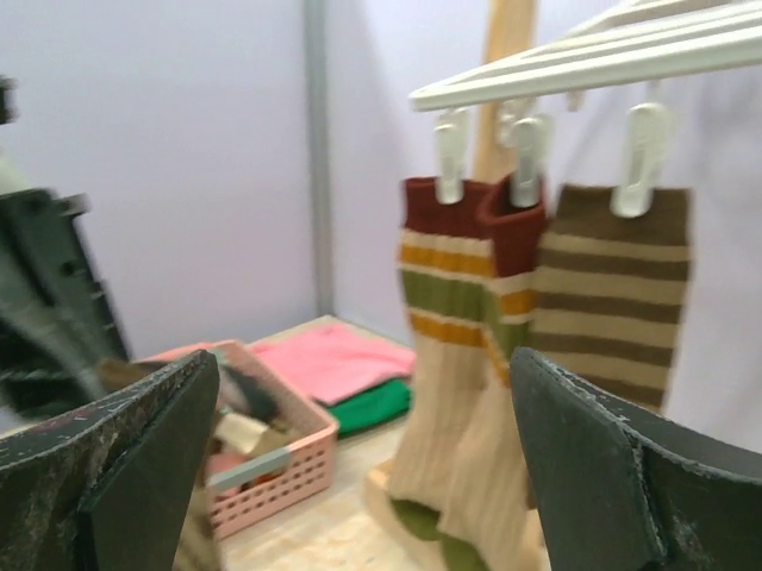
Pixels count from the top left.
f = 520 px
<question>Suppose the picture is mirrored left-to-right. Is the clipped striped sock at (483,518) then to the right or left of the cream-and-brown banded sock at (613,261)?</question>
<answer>right</answer>
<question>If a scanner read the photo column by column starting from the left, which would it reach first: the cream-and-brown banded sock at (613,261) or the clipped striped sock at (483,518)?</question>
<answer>the clipped striped sock</answer>
